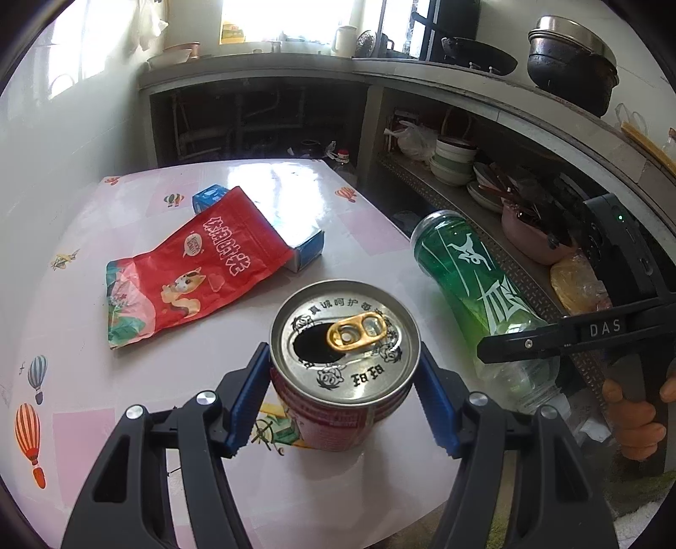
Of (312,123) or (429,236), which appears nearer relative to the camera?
(429,236)

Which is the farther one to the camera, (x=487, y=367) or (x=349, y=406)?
(x=487, y=367)

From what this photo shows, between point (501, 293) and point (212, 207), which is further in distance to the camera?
point (212, 207)

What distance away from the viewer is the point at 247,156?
4.483 ft

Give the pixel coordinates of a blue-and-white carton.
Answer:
[304, 249]

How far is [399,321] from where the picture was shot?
109 mm

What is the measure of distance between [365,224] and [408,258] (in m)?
0.085

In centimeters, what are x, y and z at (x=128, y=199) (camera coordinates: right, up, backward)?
(-41.5, 17.0, -37.2)

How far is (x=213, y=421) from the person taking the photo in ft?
0.214

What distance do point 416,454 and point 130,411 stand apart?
181 millimetres

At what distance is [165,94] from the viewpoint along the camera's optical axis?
0.859 m

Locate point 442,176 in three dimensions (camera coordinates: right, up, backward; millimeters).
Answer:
(386, 395, -837)

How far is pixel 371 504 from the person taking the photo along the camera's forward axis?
0.129 m

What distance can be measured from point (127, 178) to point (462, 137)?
1.398m

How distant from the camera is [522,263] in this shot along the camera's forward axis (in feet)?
1.817

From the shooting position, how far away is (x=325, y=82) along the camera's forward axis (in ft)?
3.378

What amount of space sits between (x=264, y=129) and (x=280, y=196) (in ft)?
3.922

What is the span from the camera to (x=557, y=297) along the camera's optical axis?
0.476 metres
